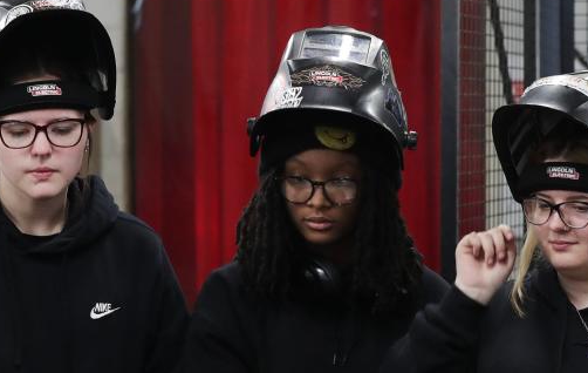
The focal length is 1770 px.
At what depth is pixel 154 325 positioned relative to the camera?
3218mm

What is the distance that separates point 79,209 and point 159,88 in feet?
14.8

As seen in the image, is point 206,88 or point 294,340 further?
point 206,88

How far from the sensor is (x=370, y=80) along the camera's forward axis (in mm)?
3175

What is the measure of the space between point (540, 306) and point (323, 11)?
4867 mm

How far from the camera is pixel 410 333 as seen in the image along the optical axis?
2.93m

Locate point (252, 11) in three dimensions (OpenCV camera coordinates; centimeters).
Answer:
(-18, -75, 769)

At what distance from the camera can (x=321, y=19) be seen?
768 centimetres

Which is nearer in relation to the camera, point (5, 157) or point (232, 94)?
point (5, 157)

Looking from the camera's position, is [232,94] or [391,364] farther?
[232,94]

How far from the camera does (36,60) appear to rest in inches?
126

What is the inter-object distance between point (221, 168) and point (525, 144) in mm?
4653

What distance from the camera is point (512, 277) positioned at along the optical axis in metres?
3.06

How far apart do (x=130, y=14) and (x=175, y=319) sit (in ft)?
15.4

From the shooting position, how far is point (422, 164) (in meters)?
7.36

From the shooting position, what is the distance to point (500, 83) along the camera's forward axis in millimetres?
4946

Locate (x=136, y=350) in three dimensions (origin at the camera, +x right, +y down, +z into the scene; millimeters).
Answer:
(-284, 294, 3173)

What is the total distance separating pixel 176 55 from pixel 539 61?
10.6 ft

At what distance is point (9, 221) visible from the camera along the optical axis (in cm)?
319

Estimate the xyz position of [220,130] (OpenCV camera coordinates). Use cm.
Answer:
(-32, -24, 766)

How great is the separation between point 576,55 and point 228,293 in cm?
197
